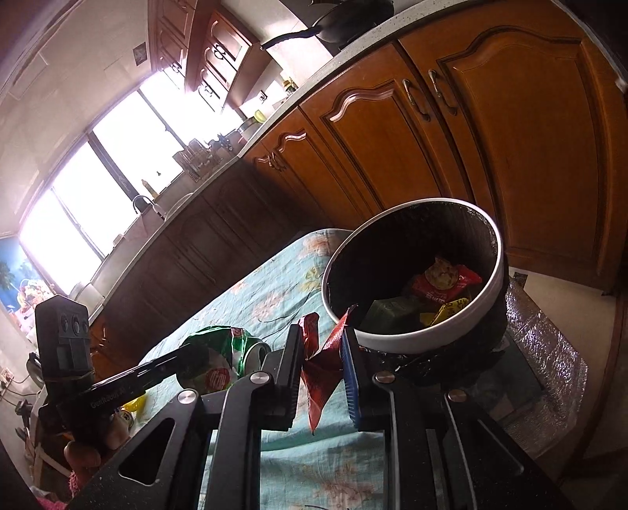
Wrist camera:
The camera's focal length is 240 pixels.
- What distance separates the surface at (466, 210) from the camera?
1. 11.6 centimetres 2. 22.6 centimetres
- 2
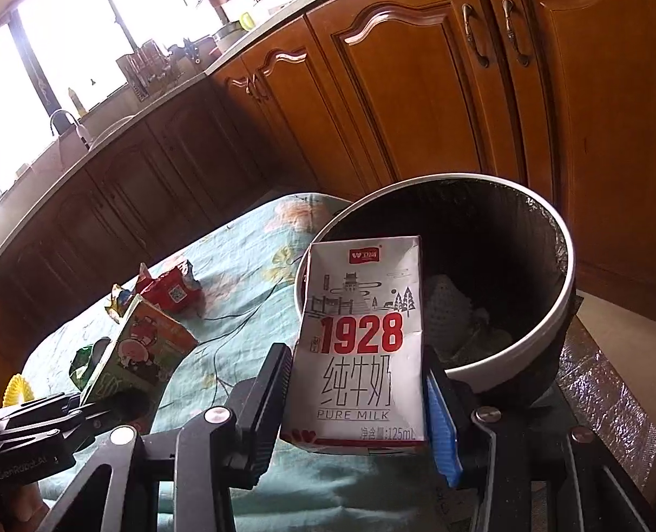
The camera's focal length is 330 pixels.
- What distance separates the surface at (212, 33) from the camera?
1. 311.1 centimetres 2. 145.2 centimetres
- 2
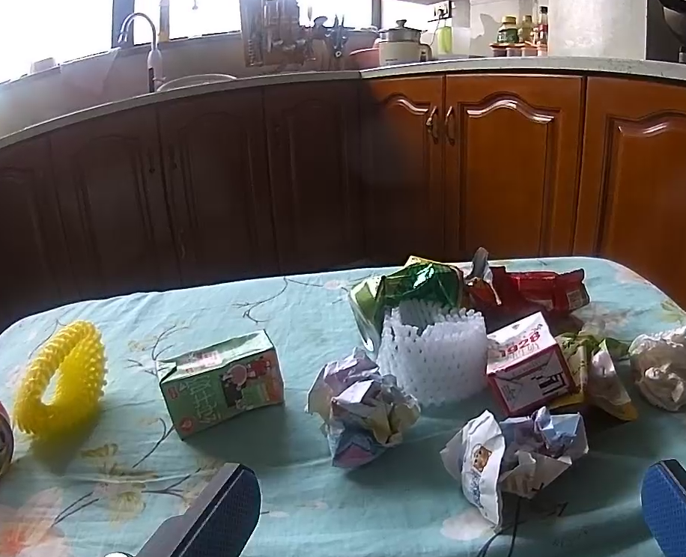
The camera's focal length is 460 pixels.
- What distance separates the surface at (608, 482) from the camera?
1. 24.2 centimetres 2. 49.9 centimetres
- 1
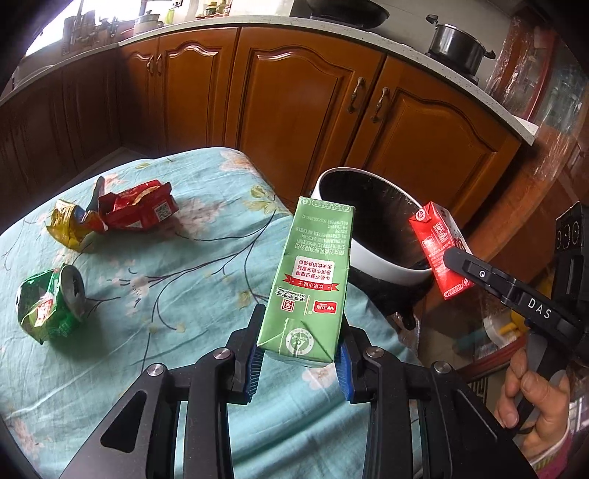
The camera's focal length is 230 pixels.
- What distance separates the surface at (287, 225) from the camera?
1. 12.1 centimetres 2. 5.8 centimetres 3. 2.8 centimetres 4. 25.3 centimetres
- 4
